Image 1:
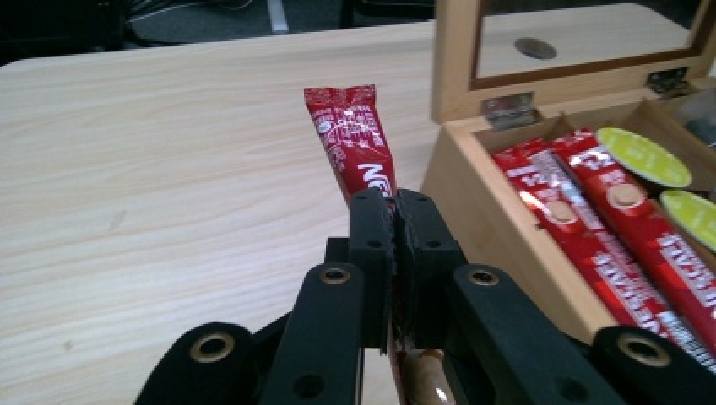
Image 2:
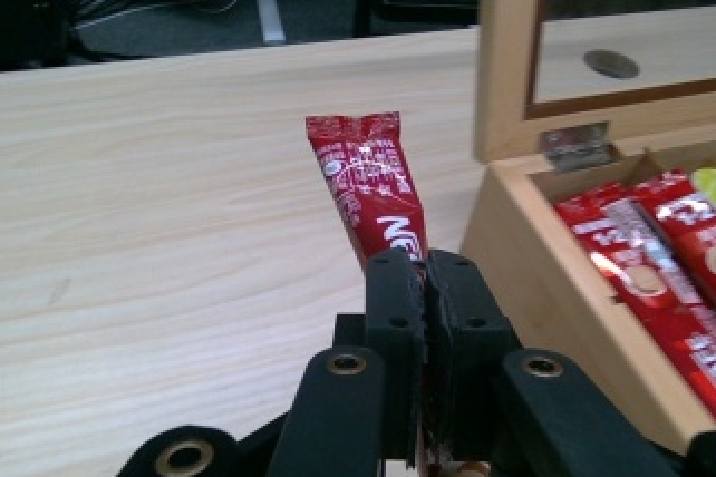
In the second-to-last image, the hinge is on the right.
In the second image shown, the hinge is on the right.
